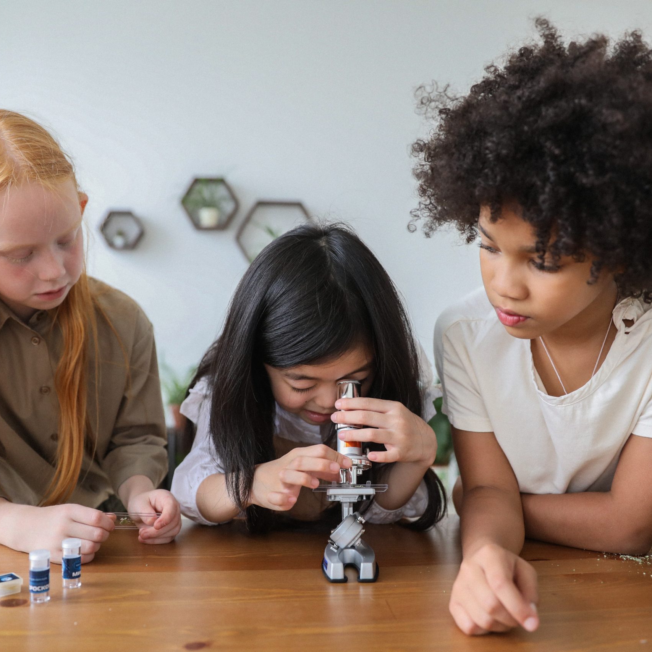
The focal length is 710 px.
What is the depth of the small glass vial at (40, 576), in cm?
85.2
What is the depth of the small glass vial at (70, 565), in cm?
89.5
